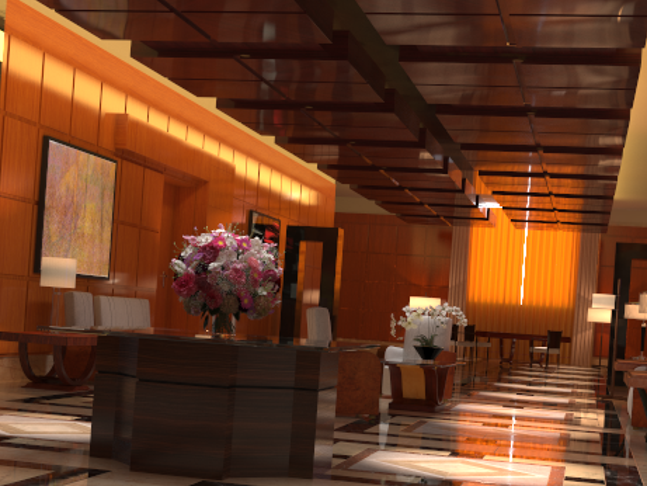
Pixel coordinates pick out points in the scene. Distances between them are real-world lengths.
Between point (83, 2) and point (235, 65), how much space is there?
2471 millimetres

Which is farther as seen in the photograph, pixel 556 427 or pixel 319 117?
pixel 319 117

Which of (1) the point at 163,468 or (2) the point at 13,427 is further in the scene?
(2) the point at 13,427

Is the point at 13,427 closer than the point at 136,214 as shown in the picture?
Yes

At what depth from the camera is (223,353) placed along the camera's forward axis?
21.4ft

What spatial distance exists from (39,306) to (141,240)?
306 centimetres

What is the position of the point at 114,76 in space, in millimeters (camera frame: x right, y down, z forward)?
(-2523, -1999, 15018)

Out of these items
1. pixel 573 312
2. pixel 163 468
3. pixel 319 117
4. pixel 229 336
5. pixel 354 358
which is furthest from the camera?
pixel 573 312

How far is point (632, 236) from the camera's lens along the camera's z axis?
3308 centimetres

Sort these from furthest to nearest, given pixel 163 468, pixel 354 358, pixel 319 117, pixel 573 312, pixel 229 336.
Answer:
pixel 573 312 → pixel 319 117 → pixel 354 358 → pixel 229 336 → pixel 163 468

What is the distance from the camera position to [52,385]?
39.0 ft

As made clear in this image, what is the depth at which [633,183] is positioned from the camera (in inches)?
1074

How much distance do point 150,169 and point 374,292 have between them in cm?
1850

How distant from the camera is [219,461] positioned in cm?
648

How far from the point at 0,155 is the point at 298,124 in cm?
468

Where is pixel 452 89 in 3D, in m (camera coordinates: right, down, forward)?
(1.31, -1.56, 12.82)

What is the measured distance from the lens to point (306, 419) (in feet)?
22.3

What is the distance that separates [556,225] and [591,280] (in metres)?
4.85

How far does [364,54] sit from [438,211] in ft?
48.5

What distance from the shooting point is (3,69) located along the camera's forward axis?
12.2 m

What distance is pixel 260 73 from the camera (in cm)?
1264

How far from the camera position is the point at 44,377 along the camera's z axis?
12.0 m

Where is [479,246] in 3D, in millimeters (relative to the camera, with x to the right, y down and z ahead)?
(4204, 108, 33834)
